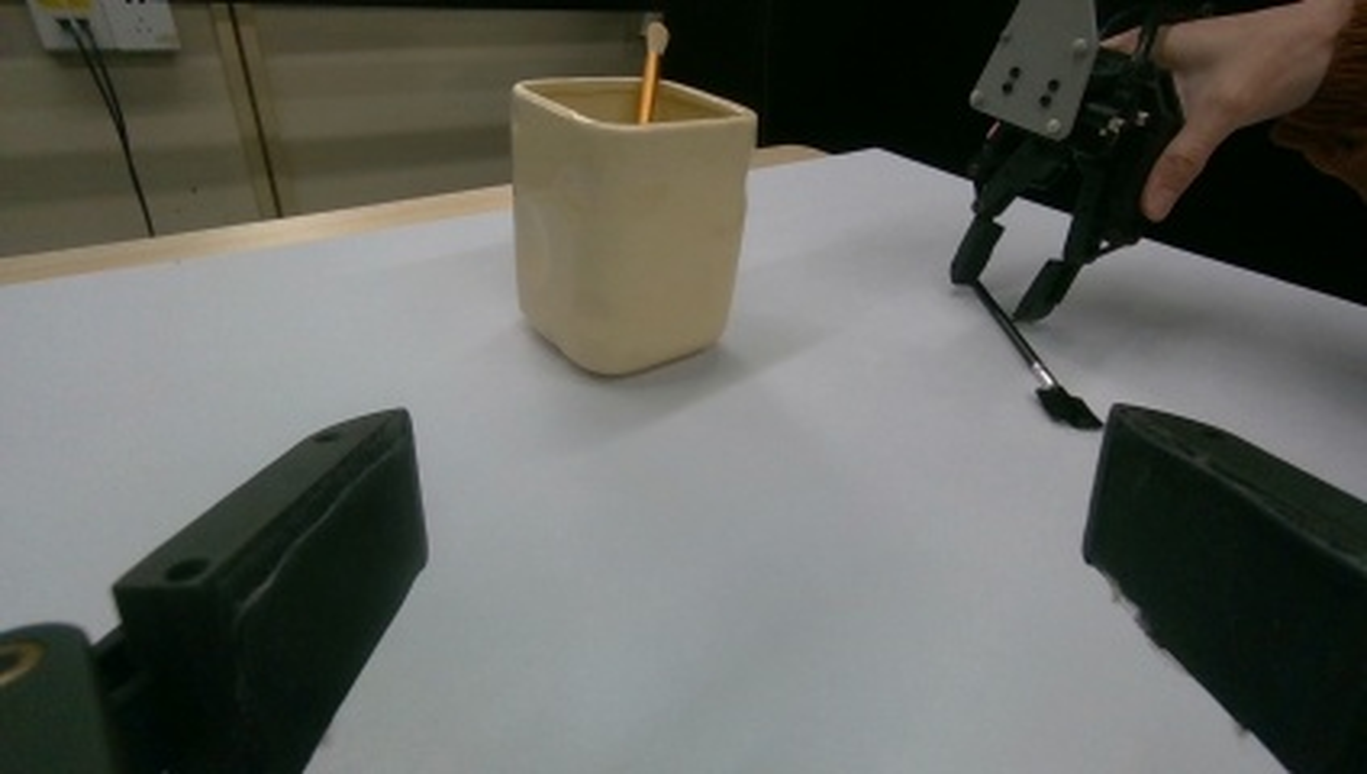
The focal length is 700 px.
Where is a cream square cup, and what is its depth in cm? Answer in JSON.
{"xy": [630, 188], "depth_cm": 25.5}
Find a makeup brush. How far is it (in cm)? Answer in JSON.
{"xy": [656, 37], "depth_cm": 31.9}
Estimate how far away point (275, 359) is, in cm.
29.9
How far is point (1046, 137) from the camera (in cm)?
35.1
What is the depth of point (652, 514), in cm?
24.3
